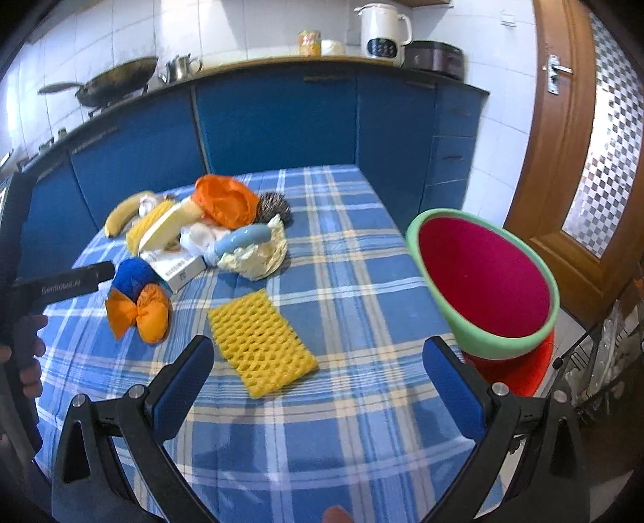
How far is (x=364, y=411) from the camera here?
0.468ft

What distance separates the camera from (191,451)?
116 millimetres

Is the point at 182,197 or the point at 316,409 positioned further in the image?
the point at 182,197

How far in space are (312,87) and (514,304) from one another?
2.312 feet

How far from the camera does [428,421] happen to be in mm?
131

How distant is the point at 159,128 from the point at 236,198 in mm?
453

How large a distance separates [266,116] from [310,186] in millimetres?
335

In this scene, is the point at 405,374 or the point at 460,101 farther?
the point at 460,101

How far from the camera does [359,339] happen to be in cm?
18.6

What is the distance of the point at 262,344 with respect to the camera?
0.169 meters

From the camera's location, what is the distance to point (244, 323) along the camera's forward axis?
184 millimetres

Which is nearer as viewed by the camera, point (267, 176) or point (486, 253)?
point (486, 253)

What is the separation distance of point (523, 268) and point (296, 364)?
38.8 cm

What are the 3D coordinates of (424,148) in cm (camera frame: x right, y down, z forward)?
(42.6, -48.4, 86.9)

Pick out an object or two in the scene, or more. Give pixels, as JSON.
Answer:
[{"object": "wooden door", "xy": [570, 161]}, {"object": "flat yellow foam net", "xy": [262, 341]}]

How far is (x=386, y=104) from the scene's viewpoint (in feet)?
2.221

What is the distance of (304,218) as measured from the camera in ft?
1.049

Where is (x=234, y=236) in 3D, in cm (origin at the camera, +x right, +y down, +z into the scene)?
(-7.8, -2.7, 21.3)
